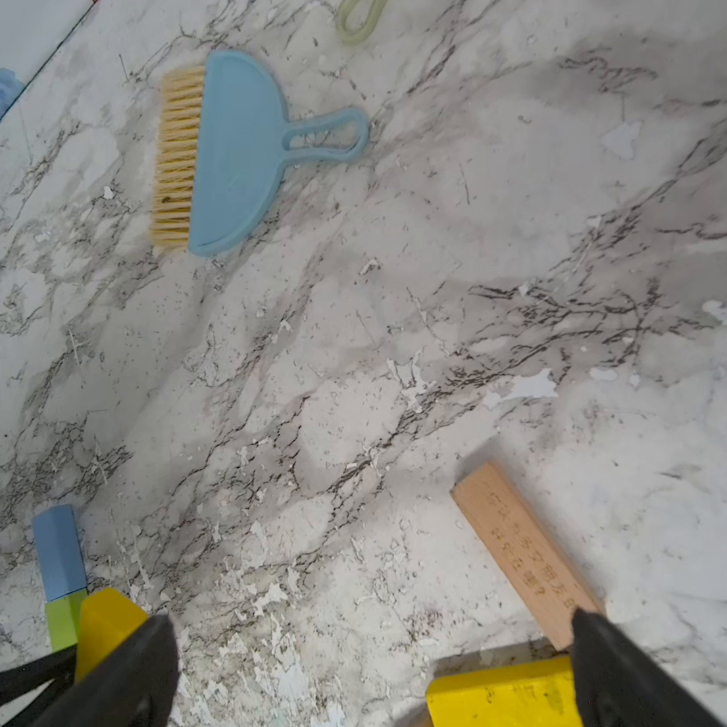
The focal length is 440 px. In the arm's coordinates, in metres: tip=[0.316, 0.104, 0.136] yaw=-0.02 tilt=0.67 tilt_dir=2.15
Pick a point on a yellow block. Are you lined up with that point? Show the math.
Yellow block: pixel (505, 714)
Where the gripper would land if lowered straight down: (471, 530)
Offset right in the picture ≈ 0.013 m
Offset up in the picture ≈ -0.074 m
Picture right, in the arm's axes = (cos(yaw), sin(yaw)) = (cos(-0.02), sin(-0.02)) = (1.000, -0.020)
Picture up, in the arm's axes = (-sin(yaw), cos(yaw)) = (0.020, 1.000)
Move = offset right × picture right + offset up × picture up = 0.013 × (1.000, -0.020) + (-0.074) × (0.020, 1.000) = (0.012, -0.074) m
Goal = tip + move = (0.316, 0.104) + (0.012, -0.074) = (0.328, 0.030) m
Length of the move = √(0.012² + (-0.074)²) = 0.075 m
Lined up (within 0.02 m)? 0.075 ≥ 0.02, so no
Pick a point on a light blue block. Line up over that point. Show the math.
Light blue block: pixel (62, 568)
Where the gripper would land if lowered straight down: (471, 530)
Offset right in the picture ≈ -0.294 m
Offset up in the picture ≈ -0.054 m
Picture right, in the arm's axes = (cos(yaw), sin(yaw)) = (cos(-0.02), sin(-0.02)) = (1.000, -0.020)
Picture up, in the arm's axes = (-sin(yaw), cos(yaw)) = (0.020, 1.000)
Move = offset right × picture right + offset up × picture up = -0.294 × (1.000, -0.020) + (-0.054) × (0.020, 1.000) = (-0.295, -0.048) m
Goal = tip + move = (0.316, 0.104) + (-0.295, -0.048) = (0.021, 0.056) m
Length of the move = √((-0.295)² + (-0.048)²) = 0.299 m
Lined up before moving (within 0.02 m)? 0.299 ≥ 0.02, so no
